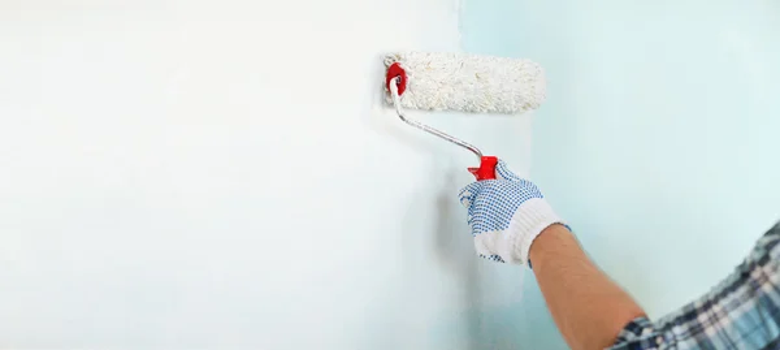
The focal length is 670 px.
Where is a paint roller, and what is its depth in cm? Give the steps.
Position in the image: (463, 90)
Endpoints: (385, 82), (544, 99)
Size in the image = sqrt((544 - 385)**2 + (99 - 82)**2) = 160 px
Actual size ~ 20.0 cm
Depth = focal length * actual size / size in the image = 670 * 20.0 / 160 = 83.8 cm
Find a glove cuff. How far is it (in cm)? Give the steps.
Position in the image: (528, 228)
Endpoints: (506, 260), (546, 201)
Size in the image = sqrt((546 - 506)**2 + (260 - 201)**2) = 71 px
Actual size ~ 8.2 cm
Depth = focal length * actual size / size in the image = 670 * 8.2 / 71 = 77.4 cm
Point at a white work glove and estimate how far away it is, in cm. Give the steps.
Position in the image: (506, 215)
Endpoints: (495, 167), (523, 263)
Size in the image = sqrt((523 - 495)**2 + (263 - 167)**2) = 100 px
Actual size ~ 11.6 cm
Depth = focal length * actual size / size in the image = 670 * 11.6 / 100 = 77.7 cm
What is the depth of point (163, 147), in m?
0.729
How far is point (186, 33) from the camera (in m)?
0.736
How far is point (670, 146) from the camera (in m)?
0.841
